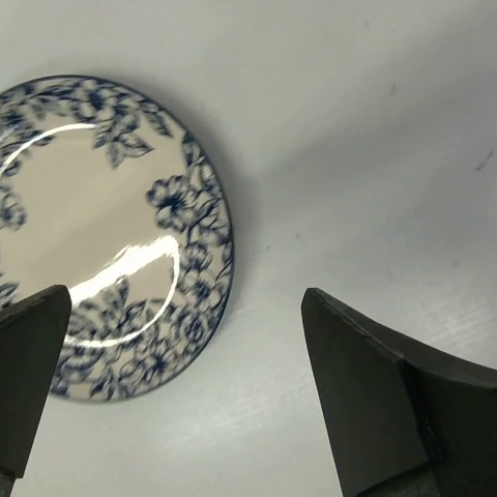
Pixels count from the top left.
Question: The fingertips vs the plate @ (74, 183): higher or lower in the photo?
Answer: lower

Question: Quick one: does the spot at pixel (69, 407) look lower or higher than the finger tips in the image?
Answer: lower

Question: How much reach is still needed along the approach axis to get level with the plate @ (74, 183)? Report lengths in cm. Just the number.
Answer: 12.8

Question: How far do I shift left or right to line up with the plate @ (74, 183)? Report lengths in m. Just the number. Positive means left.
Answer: 0.080

